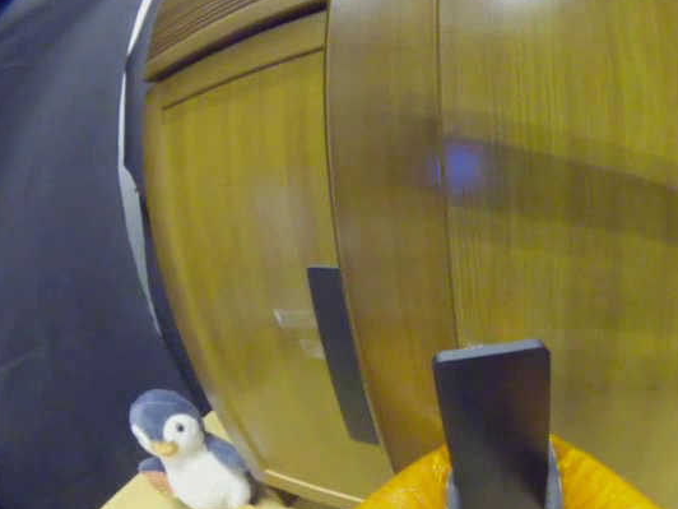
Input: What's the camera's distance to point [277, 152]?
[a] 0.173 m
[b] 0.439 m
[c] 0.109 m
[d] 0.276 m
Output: d
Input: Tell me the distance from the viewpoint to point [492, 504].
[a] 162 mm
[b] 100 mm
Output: b
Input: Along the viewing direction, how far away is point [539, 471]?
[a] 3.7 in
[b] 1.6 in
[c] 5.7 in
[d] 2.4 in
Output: a
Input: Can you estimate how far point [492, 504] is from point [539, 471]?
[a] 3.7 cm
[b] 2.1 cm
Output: b
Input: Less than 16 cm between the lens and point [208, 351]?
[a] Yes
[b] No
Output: b
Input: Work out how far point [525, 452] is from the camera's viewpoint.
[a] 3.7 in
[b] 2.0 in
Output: a
